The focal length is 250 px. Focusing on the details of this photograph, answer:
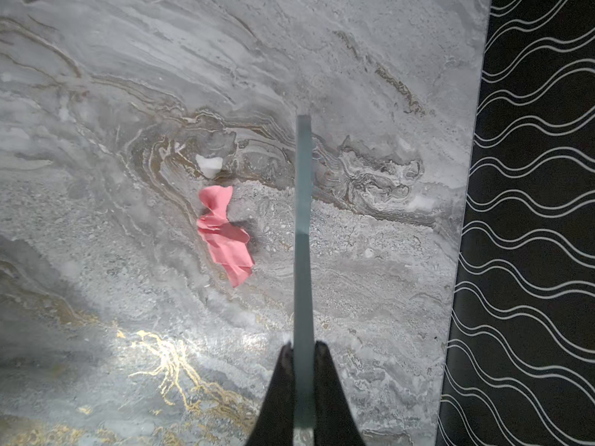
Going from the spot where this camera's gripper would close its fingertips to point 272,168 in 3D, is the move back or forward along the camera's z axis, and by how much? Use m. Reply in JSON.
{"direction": "forward", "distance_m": 0.133}

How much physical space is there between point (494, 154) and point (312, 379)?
38.3 cm

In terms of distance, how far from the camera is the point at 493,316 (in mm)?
317

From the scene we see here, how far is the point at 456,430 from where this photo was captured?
1.186ft

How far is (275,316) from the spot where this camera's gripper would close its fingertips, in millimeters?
157

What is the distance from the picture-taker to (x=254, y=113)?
0.22 meters

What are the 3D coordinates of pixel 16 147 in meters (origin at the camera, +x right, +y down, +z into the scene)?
(-0.195, -0.049, 0.176)

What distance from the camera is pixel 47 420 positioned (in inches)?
7.92

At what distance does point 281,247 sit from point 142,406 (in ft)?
0.57

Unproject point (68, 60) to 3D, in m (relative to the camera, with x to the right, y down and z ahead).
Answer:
(-0.163, -0.109, 0.178)

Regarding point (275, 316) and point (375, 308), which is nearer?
point (275, 316)

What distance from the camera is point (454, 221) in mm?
297

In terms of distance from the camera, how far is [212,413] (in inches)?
9.42

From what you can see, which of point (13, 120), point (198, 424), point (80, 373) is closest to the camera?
point (13, 120)

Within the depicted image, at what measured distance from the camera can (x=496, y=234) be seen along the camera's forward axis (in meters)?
0.32

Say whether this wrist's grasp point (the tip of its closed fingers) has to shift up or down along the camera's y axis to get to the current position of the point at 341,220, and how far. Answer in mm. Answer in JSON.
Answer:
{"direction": "up", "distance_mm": 51}

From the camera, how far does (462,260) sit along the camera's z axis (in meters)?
0.37

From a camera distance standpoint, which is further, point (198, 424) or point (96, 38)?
point (198, 424)

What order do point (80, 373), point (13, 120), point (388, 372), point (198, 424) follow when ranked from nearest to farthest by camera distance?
point (13, 120) < point (80, 373) < point (198, 424) < point (388, 372)

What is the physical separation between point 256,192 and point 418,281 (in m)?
0.21

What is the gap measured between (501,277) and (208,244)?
13.73 inches

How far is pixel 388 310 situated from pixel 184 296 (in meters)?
0.21

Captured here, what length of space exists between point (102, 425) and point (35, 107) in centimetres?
23.7

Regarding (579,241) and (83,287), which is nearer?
(83,287)

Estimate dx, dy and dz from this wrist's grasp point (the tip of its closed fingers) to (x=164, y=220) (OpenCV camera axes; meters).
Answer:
(-0.111, -0.050, 0.113)

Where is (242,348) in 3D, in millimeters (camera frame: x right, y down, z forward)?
(-52, 111, 240)

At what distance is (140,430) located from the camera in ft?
0.73
